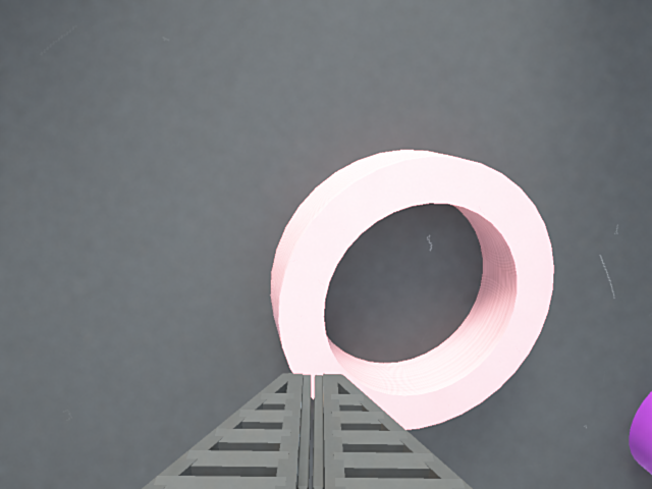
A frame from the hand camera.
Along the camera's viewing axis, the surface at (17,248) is 15 centimeters out.
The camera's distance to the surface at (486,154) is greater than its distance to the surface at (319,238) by 3 centimeters.
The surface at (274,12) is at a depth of 15 centimeters.
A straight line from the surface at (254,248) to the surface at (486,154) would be 10 centimeters long.
